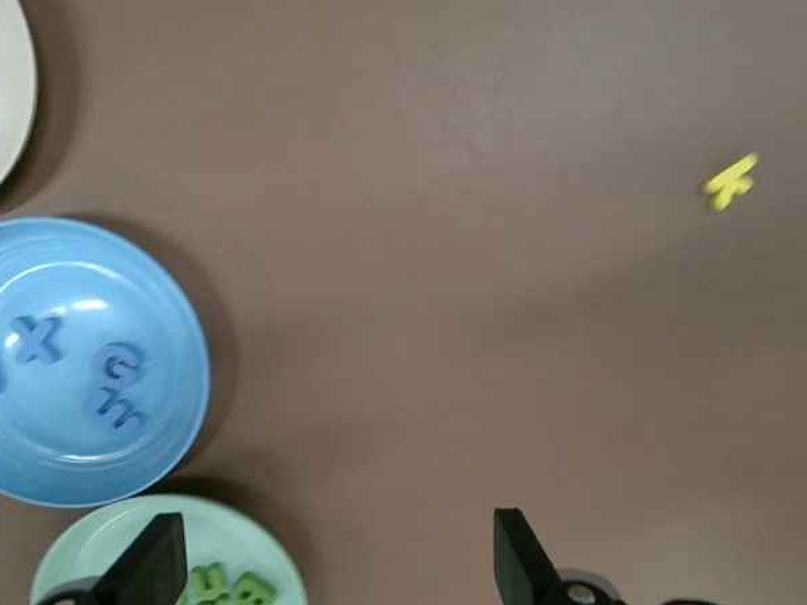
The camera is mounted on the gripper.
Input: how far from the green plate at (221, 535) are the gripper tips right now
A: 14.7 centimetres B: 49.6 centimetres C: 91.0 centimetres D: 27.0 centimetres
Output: D
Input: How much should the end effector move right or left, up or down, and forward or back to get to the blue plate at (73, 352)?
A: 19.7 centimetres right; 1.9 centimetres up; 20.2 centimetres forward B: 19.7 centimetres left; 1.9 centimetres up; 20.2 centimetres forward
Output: B
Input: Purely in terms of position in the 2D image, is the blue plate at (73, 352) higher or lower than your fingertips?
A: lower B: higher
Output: B
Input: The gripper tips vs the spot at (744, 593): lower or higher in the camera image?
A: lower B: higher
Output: B
